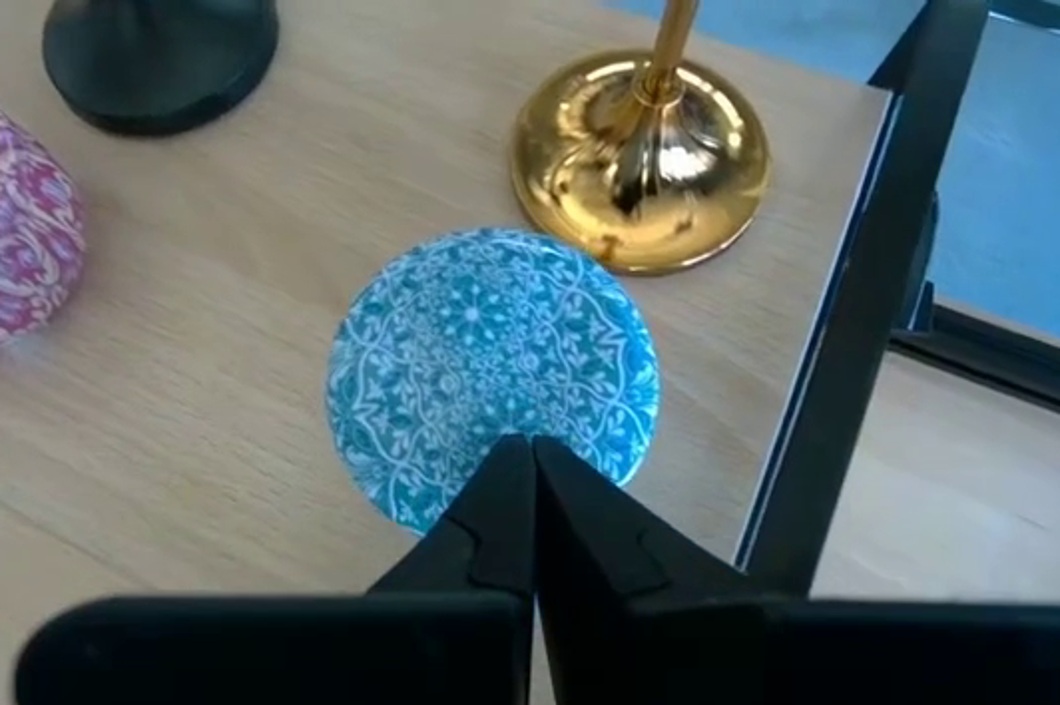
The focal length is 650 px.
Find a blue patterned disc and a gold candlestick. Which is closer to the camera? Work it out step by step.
Blue patterned disc: pixel (497, 345), depth ≈ 12.2 cm
Gold candlestick: pixel (642, 160), depth ≈ 15.7 cm
Depths: 12.2 < 15.7
Answer: blue patterned disc
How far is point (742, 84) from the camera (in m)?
0.179
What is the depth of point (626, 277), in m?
0.165
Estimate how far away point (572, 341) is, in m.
0.122
